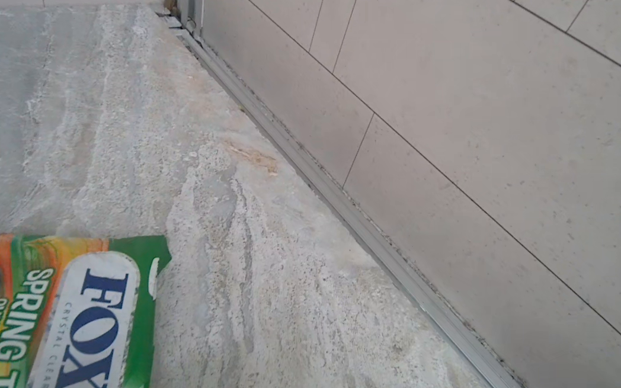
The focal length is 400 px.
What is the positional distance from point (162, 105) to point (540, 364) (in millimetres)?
359

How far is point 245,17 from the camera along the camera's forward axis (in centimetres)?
44.2

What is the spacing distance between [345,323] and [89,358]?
5.69 inches

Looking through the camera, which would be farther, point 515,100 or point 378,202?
point 378,202

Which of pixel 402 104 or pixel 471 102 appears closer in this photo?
pixel 471 102

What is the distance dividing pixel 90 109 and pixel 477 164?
306 mm

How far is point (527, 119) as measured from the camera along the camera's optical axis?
0.245 metres

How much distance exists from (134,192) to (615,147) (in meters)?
0.300

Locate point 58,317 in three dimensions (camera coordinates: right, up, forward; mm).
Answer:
(-120, -55, 193)

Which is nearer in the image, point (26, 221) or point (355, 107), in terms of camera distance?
point (26, 221)

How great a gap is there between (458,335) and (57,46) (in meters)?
0.420

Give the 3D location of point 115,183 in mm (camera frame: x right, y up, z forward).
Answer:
(-138, 6, 286)

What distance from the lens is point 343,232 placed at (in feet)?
1.013

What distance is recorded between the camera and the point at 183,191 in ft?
0.976

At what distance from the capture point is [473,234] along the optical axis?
29.8 centimetres

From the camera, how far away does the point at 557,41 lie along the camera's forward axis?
0.220 metres

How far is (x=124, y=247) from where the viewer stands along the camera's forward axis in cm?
22.8

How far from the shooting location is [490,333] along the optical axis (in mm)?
305

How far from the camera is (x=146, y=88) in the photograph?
0.365m

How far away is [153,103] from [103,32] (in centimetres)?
11.8

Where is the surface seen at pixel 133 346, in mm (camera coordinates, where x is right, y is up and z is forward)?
(-87, -70, 197)

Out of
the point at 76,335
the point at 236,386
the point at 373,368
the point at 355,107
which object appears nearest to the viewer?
the point at 76,335

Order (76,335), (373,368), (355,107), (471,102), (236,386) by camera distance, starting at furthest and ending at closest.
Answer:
(355,107) → (471,102) → (373,368) → (236,386) → (76,335)
